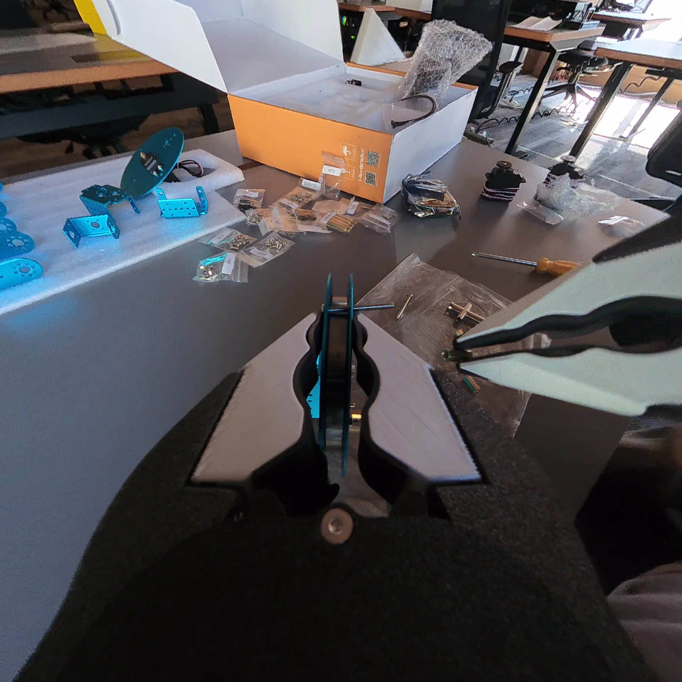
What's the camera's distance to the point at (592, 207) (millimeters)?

~414 mm

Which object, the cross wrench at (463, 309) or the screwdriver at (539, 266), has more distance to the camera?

The screwdriver

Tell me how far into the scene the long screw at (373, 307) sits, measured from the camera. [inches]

~11.0 in

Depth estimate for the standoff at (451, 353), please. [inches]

~5.5 in

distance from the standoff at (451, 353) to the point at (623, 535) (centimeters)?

~37.4 cm

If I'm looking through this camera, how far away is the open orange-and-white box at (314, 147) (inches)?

~16.2 in

